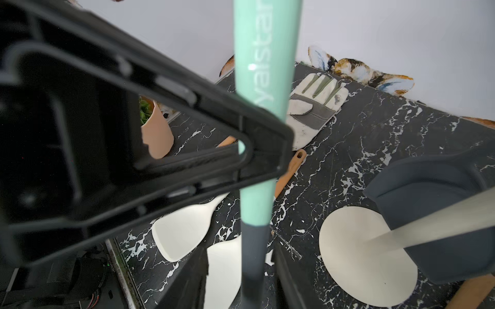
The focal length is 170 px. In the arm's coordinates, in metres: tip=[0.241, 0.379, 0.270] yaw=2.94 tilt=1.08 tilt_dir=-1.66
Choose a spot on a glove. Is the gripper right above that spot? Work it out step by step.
Glove: at (316, 106)
Going straight down, the gripper lands at: (269, 275)
Offset right in the picture ≈ 0.153 m
Offset up in the picture ≈ 0.349 m
Picture right, in the arm's axes = (cos(yaw), sin(yaw)) = (cos(2.94), sin(2.94)) = (-0.980, 0.200)
Picture up, in the arm's axes = (-sin(yaw), cos(yaw)) = (-0.200, -0.980)
Move = offset right × picture right + offset up × picture up = 0.153 × (-0.980, 0.200) + 0.349 × (-0.200, -0.980) = (-0.220, -0.311) m
Target = tip + move = (0.241, 0.379) + (-0.220, -0.311) = (0.021, 0.068) m
Distance to move = √((-0.220)² + (-0.311)²) = 0.381 m
Lined up (within 0.02 m)? 0.381 ≥ 0.02, so no
